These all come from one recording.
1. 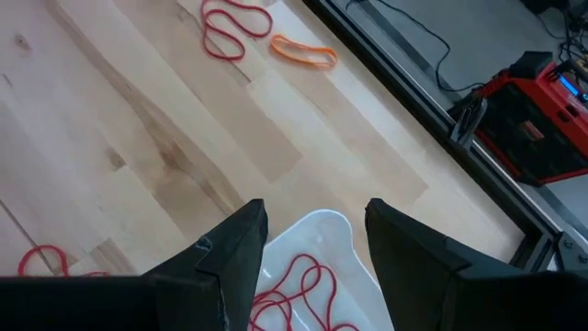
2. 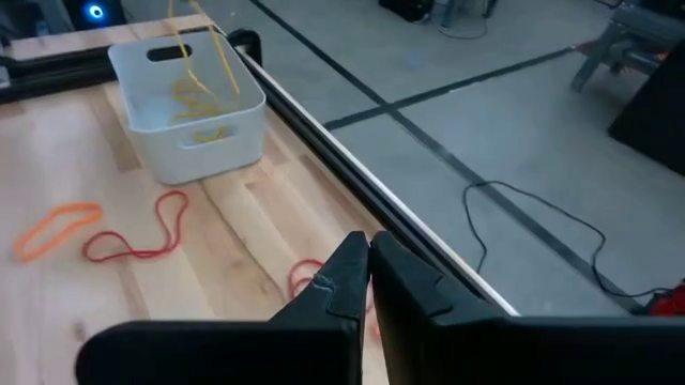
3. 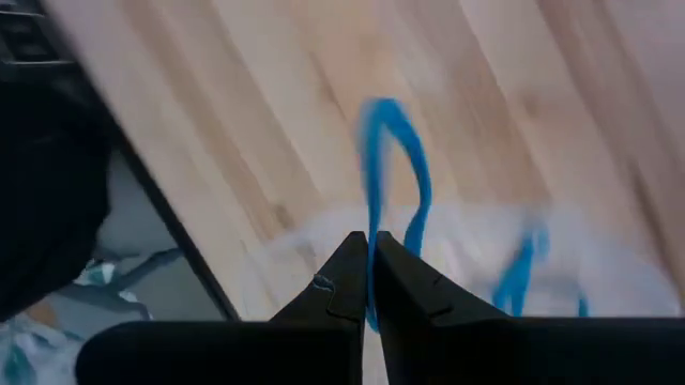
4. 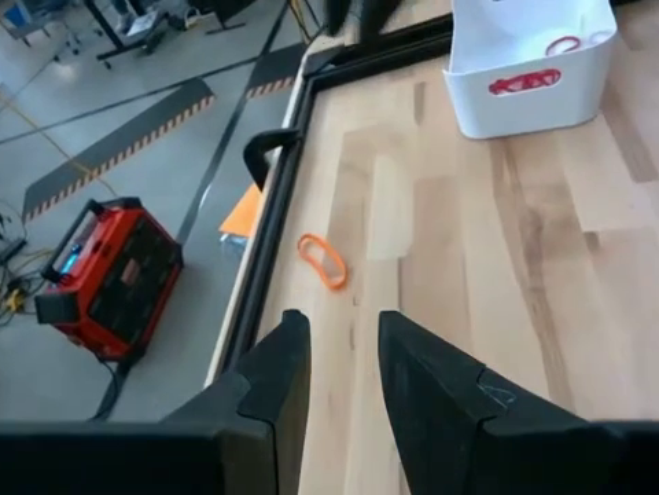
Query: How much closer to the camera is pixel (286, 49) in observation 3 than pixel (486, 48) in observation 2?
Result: 99.3 in
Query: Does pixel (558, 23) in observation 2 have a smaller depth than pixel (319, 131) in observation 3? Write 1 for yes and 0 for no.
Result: 0
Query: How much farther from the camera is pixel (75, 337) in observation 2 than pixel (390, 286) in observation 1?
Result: 7.2 in
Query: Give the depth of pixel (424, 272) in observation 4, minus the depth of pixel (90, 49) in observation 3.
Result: 3.4 in
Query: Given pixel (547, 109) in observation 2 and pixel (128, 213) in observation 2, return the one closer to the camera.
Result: pixel (128, 213) in observation 2
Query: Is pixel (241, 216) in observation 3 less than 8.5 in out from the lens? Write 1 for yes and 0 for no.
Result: 0
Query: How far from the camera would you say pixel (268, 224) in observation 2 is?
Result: 14.2 in
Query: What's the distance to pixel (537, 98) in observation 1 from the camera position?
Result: 45.6 in
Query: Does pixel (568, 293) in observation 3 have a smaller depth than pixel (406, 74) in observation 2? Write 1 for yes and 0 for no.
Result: 1
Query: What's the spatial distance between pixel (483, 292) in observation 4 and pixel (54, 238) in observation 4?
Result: 105.1 in
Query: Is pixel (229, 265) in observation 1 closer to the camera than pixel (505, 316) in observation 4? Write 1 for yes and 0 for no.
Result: 1
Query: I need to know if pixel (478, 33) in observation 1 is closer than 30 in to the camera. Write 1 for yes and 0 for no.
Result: 0
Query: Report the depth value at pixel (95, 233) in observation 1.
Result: 9.3 in
